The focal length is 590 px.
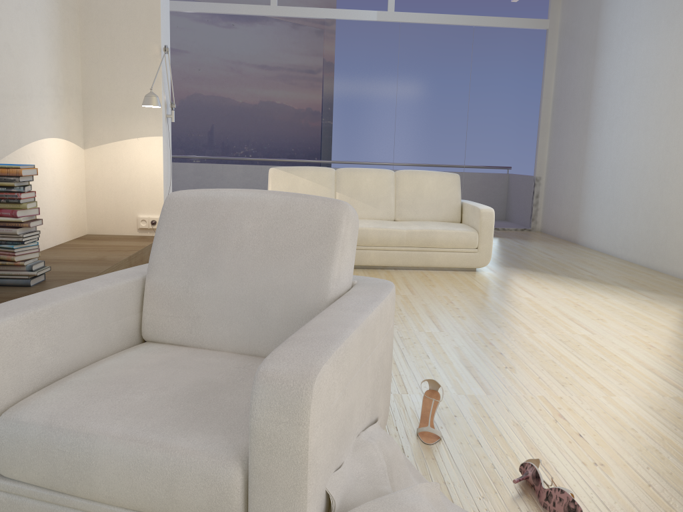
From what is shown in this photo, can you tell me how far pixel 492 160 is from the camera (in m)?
8.24

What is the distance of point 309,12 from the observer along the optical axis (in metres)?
7.75

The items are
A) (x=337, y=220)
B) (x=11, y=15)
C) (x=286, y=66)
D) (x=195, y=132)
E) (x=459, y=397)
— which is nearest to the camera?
(x=337, y=220)

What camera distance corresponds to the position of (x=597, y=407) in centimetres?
240

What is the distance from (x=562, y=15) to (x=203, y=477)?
8216 millimetres

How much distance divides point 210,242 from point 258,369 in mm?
732

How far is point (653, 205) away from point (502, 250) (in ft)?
5.06

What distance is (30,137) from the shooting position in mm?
4357

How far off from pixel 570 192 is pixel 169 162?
192 inches

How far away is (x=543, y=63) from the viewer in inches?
317

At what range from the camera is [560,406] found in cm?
241

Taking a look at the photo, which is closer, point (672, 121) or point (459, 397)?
point (459, 397)

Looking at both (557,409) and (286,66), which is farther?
(286,66)

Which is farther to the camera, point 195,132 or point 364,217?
point 195,132

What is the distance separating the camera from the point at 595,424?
88.6 inches

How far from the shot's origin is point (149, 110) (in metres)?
5.38

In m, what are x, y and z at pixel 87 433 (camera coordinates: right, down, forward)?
(-0.55, 0.38, 1.27)

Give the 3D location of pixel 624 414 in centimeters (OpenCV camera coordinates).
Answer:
(112, 63, 235)

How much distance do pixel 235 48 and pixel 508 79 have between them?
7061mm

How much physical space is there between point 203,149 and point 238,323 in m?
11.7

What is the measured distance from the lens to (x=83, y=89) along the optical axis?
5.32 m

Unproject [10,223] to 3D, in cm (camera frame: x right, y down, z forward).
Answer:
(-189, -19, 338)

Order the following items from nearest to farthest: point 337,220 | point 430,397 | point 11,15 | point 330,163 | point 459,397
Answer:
point 337,220 < point 430,397 < point 459,397 < point 11,15 < point 330,163
